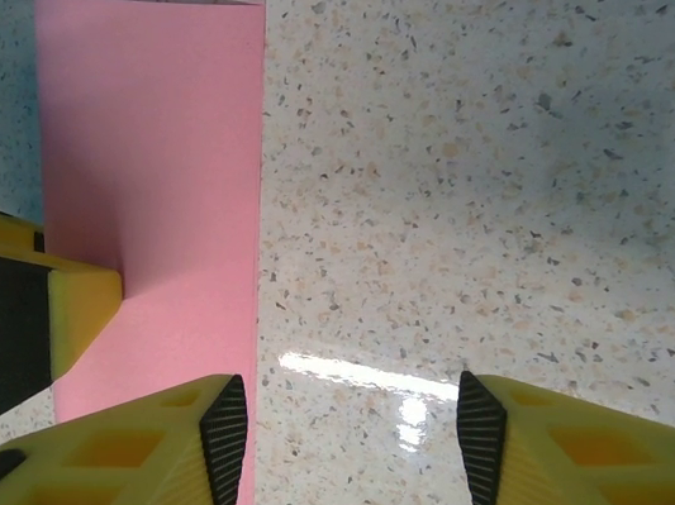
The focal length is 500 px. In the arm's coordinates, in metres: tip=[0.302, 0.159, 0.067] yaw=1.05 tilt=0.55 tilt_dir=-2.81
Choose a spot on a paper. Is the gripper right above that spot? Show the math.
Paper: at (153, 146)
Going straight down, the gripper lands at: (436, 311)
Gap right in the image ≈ -0.105 m
Gap up in the image ≈ 0.052 m
Image right, in the arm's axes = (cos(yaw), sin(yaw)) = (cos(1.05), sin(1.05)) = (0.498, 0.867)
Image up, in the arm's axes = (-sin(yaw), cos(yaw)) = (-0.867, 0.498)
Move = gap right × image right + gap up × image up = -0.105 × (0.498, 0.867) + 0.052 × (-0.867, 0.498) = (-0.097, -0.065) m
Target = tip + move = (0.302, 0.159) + (-0.097, -0.065) = (0.205, 0.094) m
Length of the move = √((-0.097)² + (-0.065)²) = 0.117 m
Lined up (within 0.02 m)? 0.117 ≥ 0.02, so no
